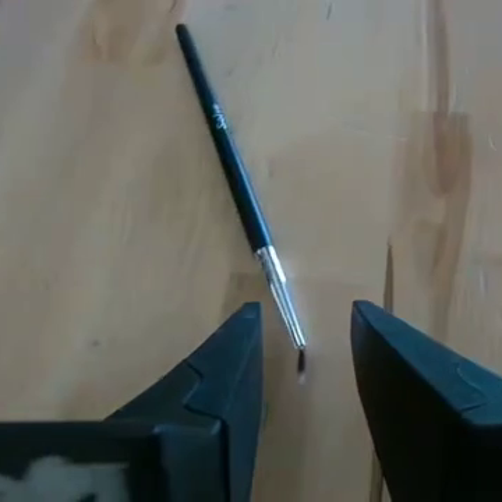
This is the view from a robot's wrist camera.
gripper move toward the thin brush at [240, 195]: Left by 2.0 cm; up by 2.1 cm; forward by 4.2 cm
